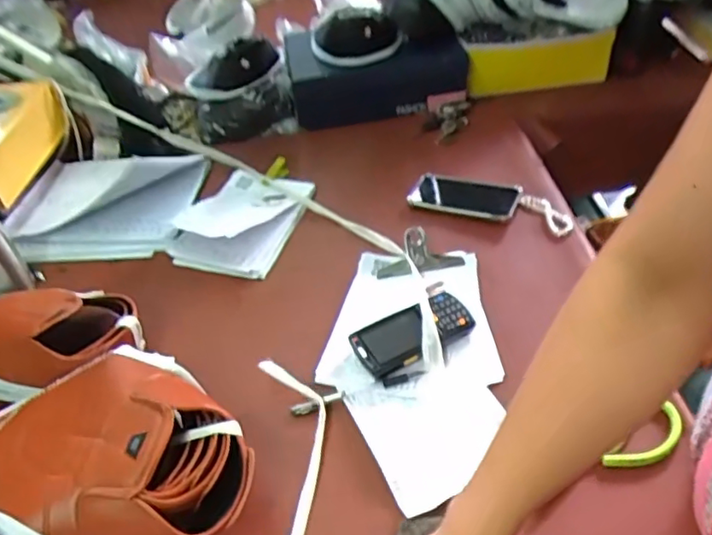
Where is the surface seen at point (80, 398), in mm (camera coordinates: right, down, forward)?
(-267, 127, 574)

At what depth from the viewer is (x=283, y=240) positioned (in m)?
0.89

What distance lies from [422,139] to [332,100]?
0.19 metres

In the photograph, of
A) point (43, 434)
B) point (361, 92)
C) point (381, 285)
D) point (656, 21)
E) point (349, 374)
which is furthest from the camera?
point (656, 21)

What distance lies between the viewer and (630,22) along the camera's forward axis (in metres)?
1.22

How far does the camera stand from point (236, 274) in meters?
0.86

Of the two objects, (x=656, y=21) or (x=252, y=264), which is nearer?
(x=252, y=264)

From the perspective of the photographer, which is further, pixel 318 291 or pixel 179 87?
pixel 179 87

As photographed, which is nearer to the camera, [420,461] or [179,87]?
[420,461]

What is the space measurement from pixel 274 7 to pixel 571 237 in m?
1.49

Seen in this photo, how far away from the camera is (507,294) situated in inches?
31.27

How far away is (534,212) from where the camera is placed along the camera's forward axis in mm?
882

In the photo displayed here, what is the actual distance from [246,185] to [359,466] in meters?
0.56

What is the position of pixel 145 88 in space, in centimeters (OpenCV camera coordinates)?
(-41.8, -35.5, 117.4)

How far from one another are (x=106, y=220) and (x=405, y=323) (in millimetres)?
546

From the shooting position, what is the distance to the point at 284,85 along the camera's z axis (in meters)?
1.10

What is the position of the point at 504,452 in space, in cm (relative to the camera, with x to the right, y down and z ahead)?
(10.3, 12.8, 40.9)

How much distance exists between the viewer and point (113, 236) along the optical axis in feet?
3.10

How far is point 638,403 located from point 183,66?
116.6 centimetres

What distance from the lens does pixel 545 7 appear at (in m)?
1.12

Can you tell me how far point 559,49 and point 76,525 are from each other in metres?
1.14

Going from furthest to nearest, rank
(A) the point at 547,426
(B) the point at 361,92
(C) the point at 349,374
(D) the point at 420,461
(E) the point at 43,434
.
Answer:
(B) the point at 361,92 → (C) the point at 349,374 → (D) the point at 420,461 → (E) the point at 43,434 → (A) the point at 547,426

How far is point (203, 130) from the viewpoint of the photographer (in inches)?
45.45
